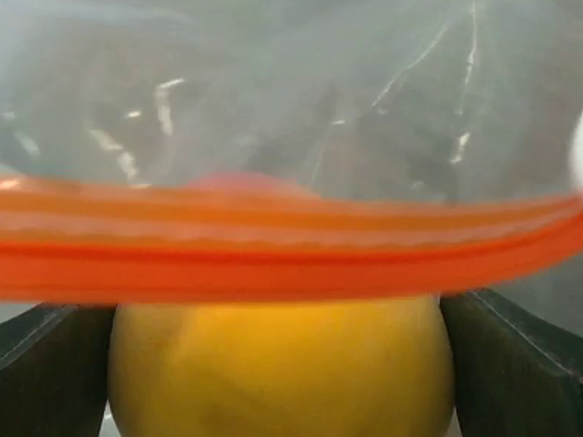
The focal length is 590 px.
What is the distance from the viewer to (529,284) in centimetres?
19.3

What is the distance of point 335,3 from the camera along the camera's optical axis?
30.7 cm

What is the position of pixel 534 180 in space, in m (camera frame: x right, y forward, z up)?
(0.088, 0.214, 0.014)

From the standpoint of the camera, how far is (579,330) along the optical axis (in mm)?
180

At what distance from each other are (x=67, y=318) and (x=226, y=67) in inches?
9.73

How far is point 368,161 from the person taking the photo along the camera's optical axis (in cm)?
25.9

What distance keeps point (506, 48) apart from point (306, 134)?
9.7 cm

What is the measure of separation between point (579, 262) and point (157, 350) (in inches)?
5.40

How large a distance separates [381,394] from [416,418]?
1.1cm

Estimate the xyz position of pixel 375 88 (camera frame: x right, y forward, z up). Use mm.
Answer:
(39, 271, 60)

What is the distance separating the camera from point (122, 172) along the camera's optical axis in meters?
0.352

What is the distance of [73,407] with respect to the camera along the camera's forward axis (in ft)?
0.381

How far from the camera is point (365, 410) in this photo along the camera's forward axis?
0.381 ft

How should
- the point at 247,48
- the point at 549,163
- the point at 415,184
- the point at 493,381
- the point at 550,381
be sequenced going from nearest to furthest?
the point at 550,381
the point at 493,381
the point at 549,163
the point at 415,184
the point at 247,48

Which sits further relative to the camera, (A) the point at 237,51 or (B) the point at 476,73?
(A) the point at 237,51

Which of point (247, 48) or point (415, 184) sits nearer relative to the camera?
point (415, 184)

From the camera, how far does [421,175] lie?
241 mm

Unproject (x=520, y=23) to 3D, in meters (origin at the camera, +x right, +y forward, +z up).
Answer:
(0.092, 0.237, 0.079)

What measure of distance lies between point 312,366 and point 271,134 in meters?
0.199

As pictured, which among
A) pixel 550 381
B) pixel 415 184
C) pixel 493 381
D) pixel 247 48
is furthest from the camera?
pixel 247 48

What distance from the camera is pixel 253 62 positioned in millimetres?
326

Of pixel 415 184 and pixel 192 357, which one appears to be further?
pixel 415 184

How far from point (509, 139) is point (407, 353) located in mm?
131
